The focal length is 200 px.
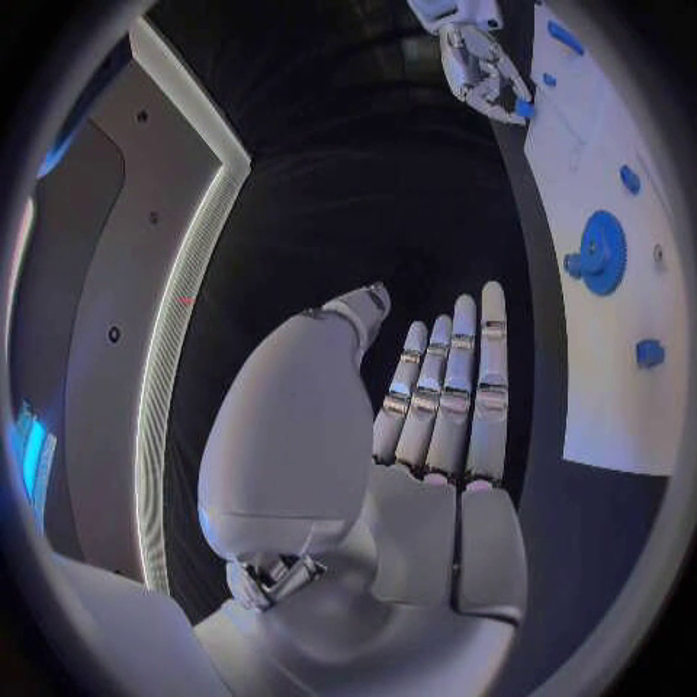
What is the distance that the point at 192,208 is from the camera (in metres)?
0.915

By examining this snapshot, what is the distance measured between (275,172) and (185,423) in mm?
1265

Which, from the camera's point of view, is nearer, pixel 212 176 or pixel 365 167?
pixel 365 167

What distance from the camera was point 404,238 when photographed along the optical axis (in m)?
0.518

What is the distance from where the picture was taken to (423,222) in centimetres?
52.5

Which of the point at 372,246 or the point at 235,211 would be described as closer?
the point at 372,246

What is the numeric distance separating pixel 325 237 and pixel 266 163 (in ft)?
3.467

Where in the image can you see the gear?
(598, 254)

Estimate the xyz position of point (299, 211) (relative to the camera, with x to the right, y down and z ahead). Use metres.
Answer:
(-0.228, -0.484, 0.768)

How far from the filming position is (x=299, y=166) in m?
0.912

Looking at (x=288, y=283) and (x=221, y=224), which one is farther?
(x=221, y=224)

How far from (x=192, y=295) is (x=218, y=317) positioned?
390 millimetres

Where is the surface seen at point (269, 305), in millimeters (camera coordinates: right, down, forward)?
(-297, -125, 668)

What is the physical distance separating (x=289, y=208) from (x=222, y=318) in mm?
508

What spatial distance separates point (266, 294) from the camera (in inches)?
27.23

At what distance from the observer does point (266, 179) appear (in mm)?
1020

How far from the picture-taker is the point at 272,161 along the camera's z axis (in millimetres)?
1087

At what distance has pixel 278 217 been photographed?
82.2cm
